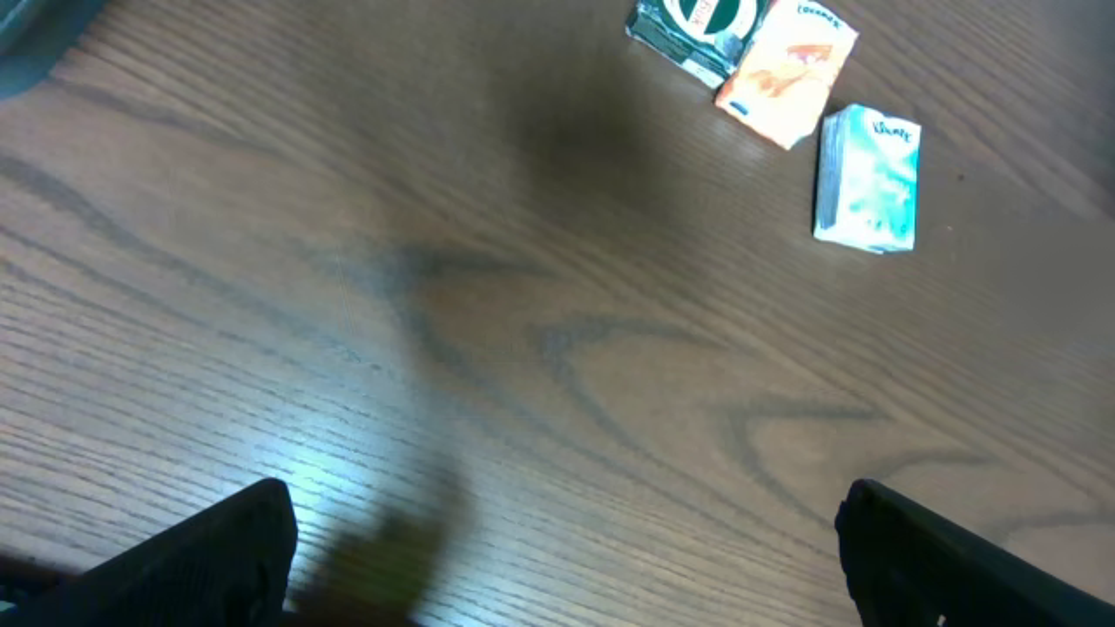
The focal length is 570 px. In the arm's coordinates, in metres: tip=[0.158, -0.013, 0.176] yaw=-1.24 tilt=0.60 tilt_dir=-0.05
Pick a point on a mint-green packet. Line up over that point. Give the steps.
Mint-green packet: at (699, 32)
Spot straight below the gripper: (463, 418)
Gap right in the picture ≈ 0.112 m
Gap up in the picture ≈ 0.199 m
Picture right, in the arm's axes = (cos(yaw), sin(yaw)) = (cos(-1.24), sin(-1.24)) = (0.325, -0.946)
Picture up, in the arm's axes = (-sin(yaw), cos(yaw)) = (0.946, 0.325)
Move = gap right × picture right + gap up × picture up = 0.112 × (0.325, -0.946) + 0.199 × (0.946, 0.325) = (0.225, -0.041) m
New position = tip + move = (0.158, -0.013) + (0.225, -0.041) = (0.383, -0.054) m
Length of the move = √(0.225² + (-0.041)²) = 0.229 m
Lined up already (within 0.02 m)? 0.229 ≥ 0.02, so no
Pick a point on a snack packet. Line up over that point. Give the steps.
Snack packet: at (772, 96)
Spot straight below the gripper: (463, 418)
Gap right in the picture ≈ 0.156 m
Gap up in the picture ≈ 0.171 m
Picture right, in the arm's axes = (cos(yaw), sin(yaw)) = (cos(-1.24), sin(-1.24)) = (0.325, -0.946)
Picture up, in the arm's axes = (-sin(yaw), cos(yaw)) = (0.946, 0.325)
Move = gap right × picture right + gap up × picture up = 0.156 × (0.325, -0.946) + 0.171 × (0.946, 0.325) = (0.212, -0.092) m
New position = tip + move = (0.158, -0.013) + (0.212, -0.092) = (0.370, -0.105) m
Length of the move = √(0.212² + (-0.092)²) = 0.231 m
Lined up already (within 0.02 m)? 0.231 ≥ 0.02, so no
